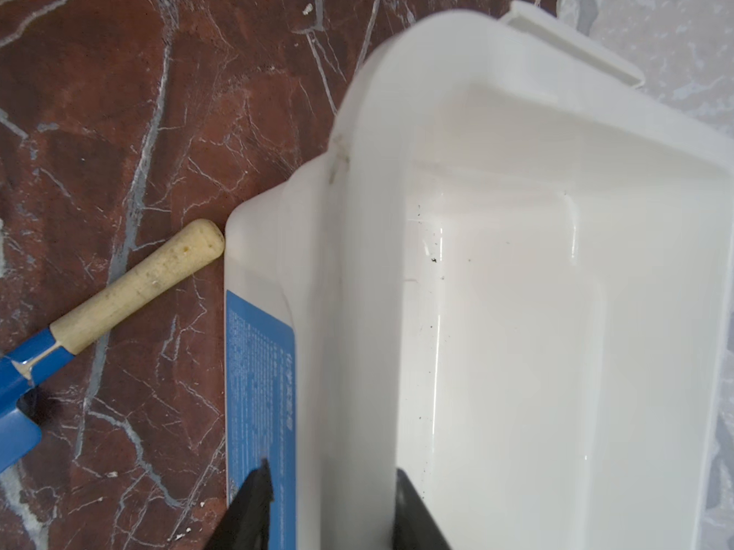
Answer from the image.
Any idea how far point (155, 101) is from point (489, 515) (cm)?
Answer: 35.1 cm or so.
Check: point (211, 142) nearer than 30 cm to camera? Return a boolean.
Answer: True
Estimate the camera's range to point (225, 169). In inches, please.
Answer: 8.3 in.
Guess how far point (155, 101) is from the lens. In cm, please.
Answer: 18.7 cm.
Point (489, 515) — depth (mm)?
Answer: 299 mm from the camera.
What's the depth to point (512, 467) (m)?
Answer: Point (512, 467) sits about 0.285 m away.
